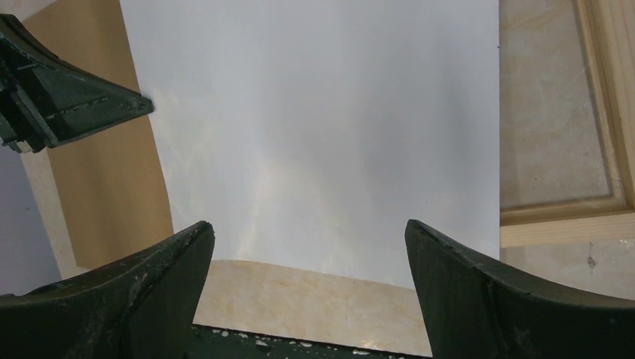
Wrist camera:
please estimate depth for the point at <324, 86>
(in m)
0.271 m
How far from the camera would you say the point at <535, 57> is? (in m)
0.196 m
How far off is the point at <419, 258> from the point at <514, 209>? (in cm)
12.9 cm
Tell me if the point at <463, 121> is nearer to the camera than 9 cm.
no
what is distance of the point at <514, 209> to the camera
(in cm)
21.8 cm
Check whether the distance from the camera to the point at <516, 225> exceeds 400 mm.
no
